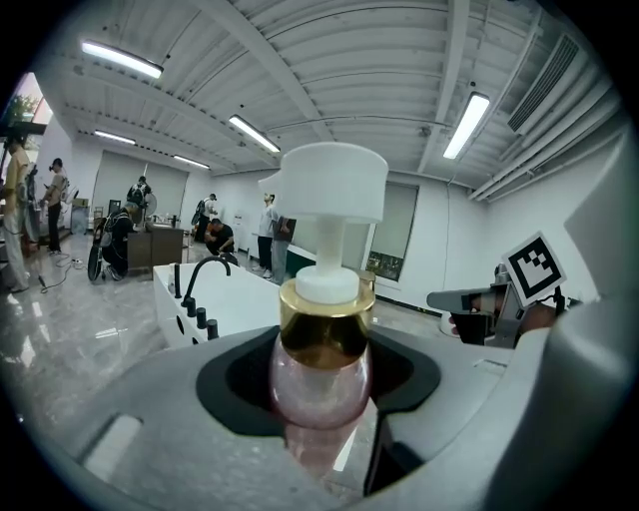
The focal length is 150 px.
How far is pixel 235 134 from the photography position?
8.433ft

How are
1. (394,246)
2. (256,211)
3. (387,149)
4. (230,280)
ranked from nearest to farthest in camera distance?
(230,280), (387,149), (394,246), (256,211)

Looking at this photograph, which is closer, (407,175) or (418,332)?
(418,332)

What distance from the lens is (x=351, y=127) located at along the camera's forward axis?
6.860 ft

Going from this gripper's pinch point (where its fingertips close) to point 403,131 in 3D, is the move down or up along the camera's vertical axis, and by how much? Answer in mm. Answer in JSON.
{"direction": "up", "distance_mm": 1976}

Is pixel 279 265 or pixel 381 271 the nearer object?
pixel 279 265

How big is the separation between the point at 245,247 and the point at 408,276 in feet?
15.393

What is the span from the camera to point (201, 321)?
518 millimetres

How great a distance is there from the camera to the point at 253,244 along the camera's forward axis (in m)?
3.985

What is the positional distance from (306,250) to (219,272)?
114.50 inches

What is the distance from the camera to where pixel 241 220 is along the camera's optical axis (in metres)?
4.595

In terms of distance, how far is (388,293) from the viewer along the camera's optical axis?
3.057m

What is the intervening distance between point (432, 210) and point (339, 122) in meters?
2.495

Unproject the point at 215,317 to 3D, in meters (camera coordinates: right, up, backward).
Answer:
(-0.508, -0.322, -0.631)

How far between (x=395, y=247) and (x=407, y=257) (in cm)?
35.9

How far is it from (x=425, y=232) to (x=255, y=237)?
414.7 centimetres

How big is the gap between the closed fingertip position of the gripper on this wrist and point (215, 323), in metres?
0.588

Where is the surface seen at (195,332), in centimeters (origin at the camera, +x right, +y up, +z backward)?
(-53.6, -35.0, -50.7)

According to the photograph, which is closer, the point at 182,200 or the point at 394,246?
the point at 394,246

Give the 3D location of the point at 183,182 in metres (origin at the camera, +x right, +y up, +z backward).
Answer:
(-5.457, 2.884, -4.582)

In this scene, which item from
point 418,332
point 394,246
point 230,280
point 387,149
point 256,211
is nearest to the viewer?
point 230,280

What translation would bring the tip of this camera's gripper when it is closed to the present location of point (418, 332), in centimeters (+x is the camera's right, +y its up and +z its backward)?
(153.6, -117.1, -179.0)

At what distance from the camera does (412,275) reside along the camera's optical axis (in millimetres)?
2867

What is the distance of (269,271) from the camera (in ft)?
10.103

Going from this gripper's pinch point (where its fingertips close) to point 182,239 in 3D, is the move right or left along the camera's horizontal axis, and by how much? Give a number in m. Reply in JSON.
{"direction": "left", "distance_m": 2.068}

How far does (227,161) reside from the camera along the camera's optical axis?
4.285 m

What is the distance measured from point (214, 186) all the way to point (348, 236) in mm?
5915
